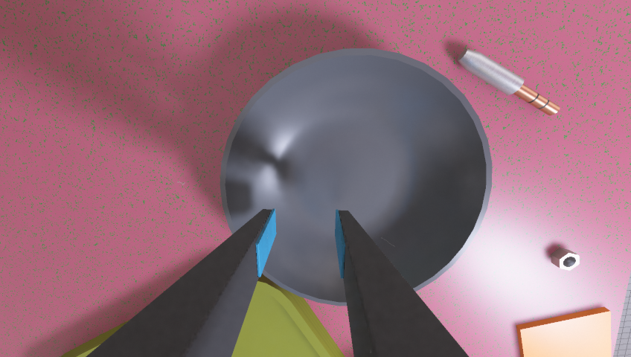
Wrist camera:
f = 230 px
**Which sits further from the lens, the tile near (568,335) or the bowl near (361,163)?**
the tile

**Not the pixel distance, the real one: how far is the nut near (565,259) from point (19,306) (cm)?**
44.5 cm

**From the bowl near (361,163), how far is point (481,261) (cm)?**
12.0 cm

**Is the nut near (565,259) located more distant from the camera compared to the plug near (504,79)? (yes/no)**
yes

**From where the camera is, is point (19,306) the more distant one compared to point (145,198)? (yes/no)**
yes

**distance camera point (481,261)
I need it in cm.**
17.2 cm

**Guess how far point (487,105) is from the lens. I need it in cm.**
14.3 cm

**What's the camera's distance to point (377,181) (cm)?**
15.4 cm

